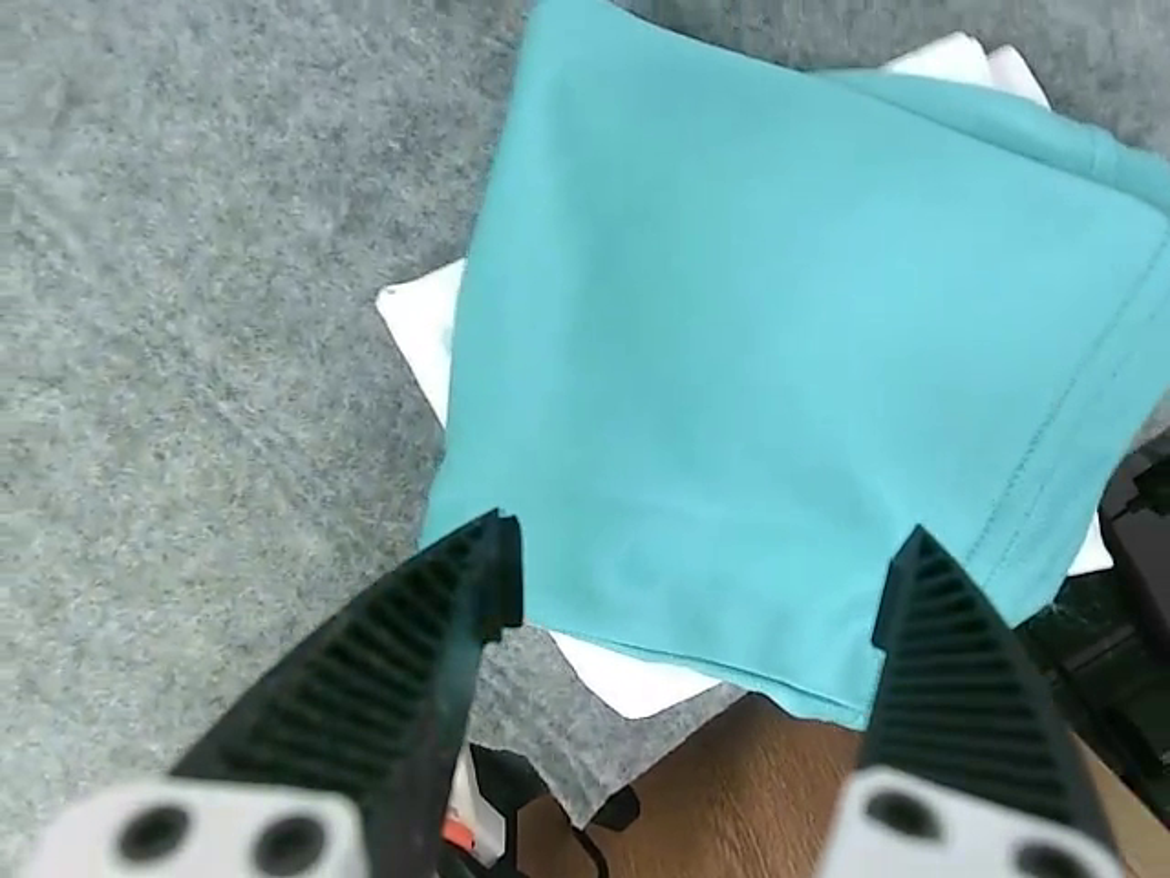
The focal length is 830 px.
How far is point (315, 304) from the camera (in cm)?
23.1
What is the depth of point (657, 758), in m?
0.278
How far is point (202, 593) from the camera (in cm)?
25.6
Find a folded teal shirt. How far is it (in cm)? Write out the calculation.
Pixel: (768, 350)
Opposite edges: (459, 303), (1124, 454)
Apparent span = √((1124 − 459)² + (454 − 303)²) = 682 px
Physical span ≈ 16.3 cm
Distance from the camera = focal length × physical span / apparent span = 830 × 16.3 / 682 = 19.8 cm
